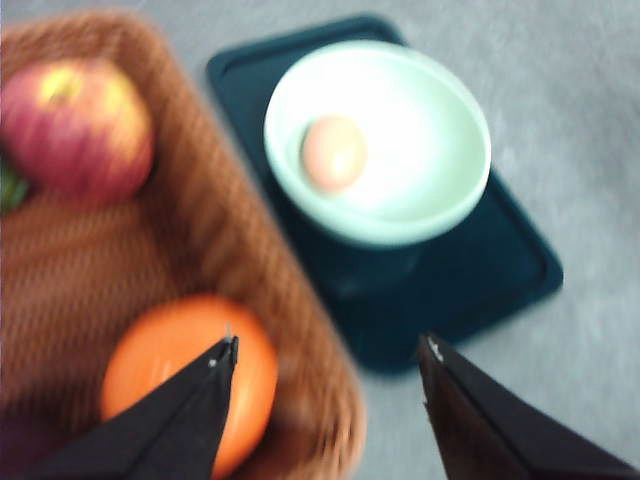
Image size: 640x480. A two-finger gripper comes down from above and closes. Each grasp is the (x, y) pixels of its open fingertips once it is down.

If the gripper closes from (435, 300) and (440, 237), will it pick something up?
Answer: No

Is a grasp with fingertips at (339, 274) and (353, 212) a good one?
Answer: Yes

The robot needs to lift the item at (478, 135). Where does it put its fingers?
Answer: [[262, 112], [378, 172]]

